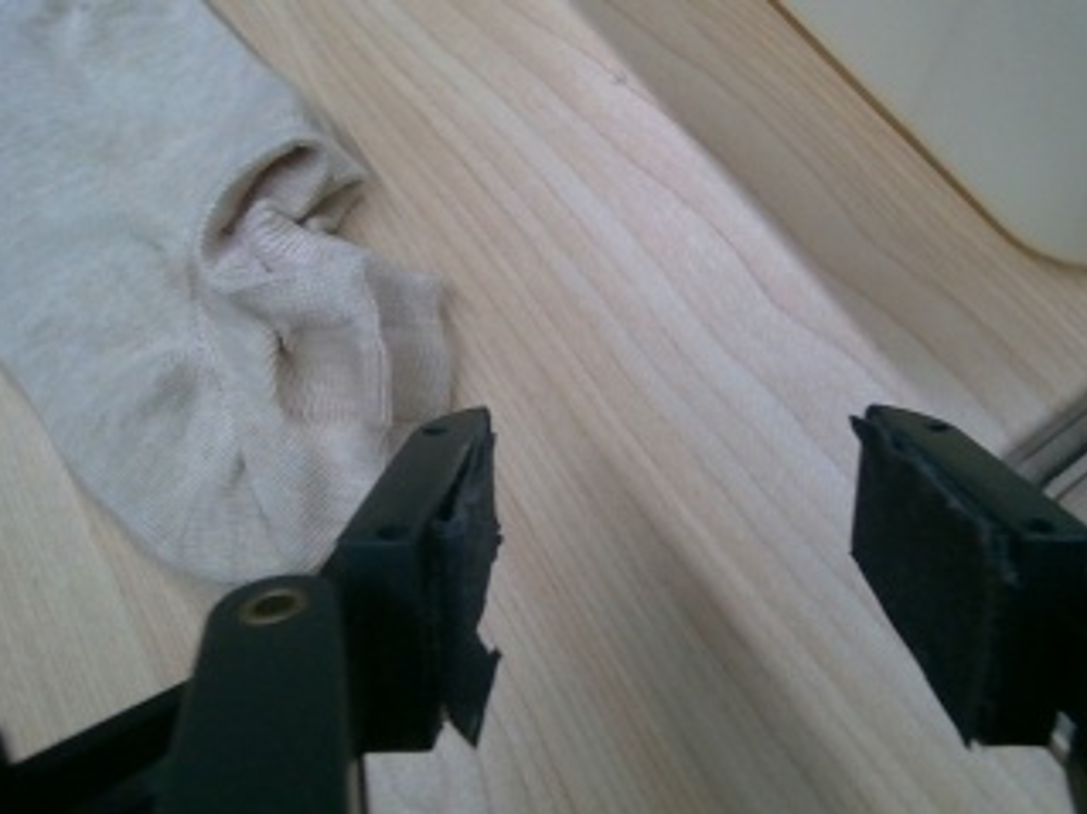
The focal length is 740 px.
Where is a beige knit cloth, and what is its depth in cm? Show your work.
Position in the image: (219, 345)
Opposite edges: (4, 359), (339, 143)
Span in pixels = √((339 - 4)² + (359 - 143)²) = 399 px
Physical span ≈ 8.9 cm
Depth = focal length · physical span / span in pixels = 740 · 8.9 / 399 = 16.5 cm
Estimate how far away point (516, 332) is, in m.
0.162
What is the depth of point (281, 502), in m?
0.150
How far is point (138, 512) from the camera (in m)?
0.151
